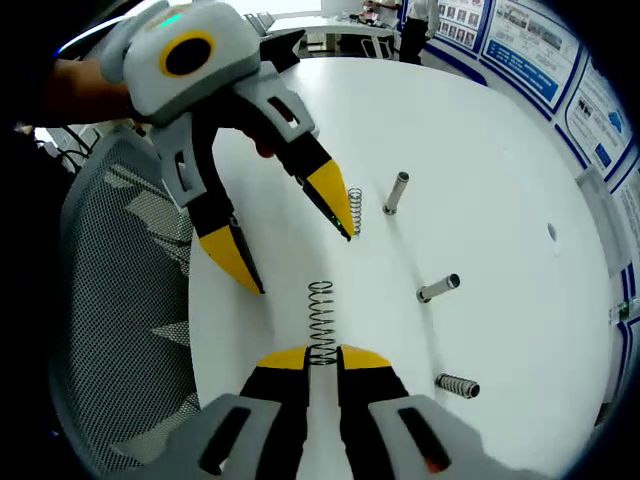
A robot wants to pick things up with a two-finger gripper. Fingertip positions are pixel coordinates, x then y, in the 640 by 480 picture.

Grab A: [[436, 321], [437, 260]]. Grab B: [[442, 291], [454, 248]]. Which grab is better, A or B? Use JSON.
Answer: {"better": "A", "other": "finger_hits_object"}

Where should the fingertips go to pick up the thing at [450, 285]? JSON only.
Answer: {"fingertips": [[435, 307], [436, 273]]}

